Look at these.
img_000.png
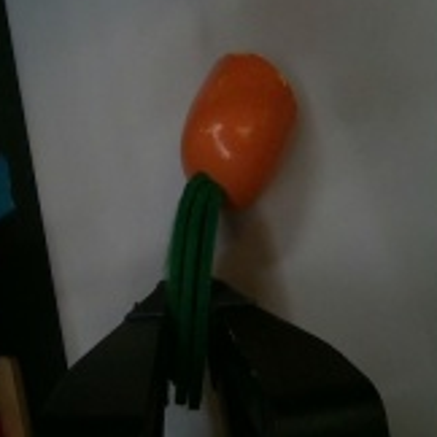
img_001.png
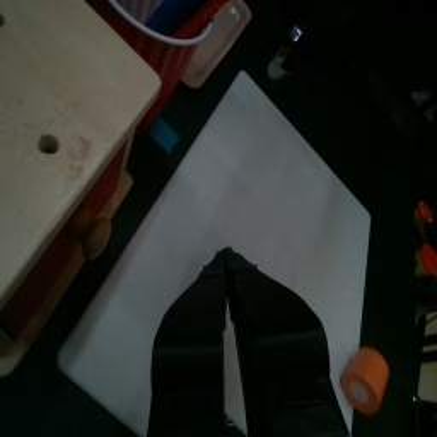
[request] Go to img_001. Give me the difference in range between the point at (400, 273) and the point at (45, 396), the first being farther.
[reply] Along the optical axis, the point at (400, 273) is offset behind the point at (45, 396) by 9.3 in.
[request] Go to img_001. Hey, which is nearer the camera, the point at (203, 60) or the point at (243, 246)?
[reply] From the camera's viewpoint, the closer of the point at (203, 60) and the point at (243, 246) is the point at (243, 246).
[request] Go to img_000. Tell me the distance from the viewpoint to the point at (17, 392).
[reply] The distance from the camera to the point at (17, 392) comes out to 6.8 in.
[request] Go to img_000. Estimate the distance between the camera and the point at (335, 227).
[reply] The scene depth at the point at (335, 227) is 6.8 in.
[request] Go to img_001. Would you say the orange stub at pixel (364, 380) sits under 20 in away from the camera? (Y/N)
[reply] Y.
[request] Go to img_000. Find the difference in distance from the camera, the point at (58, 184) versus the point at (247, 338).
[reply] The depth offset of the point at (58, 184) relative to the point at (247, 338) is 3.6 in.
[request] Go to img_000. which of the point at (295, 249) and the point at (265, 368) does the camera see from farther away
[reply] For the point at (295, 249) versus the point at (265, 368), the deeper object is the point at (295, 249).
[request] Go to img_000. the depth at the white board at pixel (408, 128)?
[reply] The distance between the lens and the white board at pixel (408, 128) is 6.9 in.
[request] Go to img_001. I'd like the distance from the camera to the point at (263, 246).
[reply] The point at (263, 246) sits 12.1 in from the camera.
